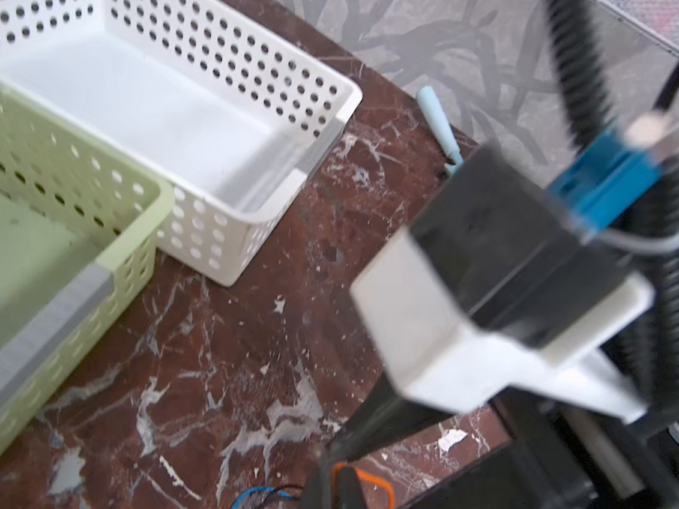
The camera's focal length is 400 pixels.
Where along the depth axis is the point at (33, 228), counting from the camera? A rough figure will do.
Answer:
28 centimetres
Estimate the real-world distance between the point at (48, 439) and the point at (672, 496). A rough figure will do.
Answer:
27 centimetres
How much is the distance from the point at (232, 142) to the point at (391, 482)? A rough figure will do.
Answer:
31 centimetres
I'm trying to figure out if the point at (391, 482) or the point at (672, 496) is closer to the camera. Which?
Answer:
the point at (672, 496)
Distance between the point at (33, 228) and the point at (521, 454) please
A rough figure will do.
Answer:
32 centimetres
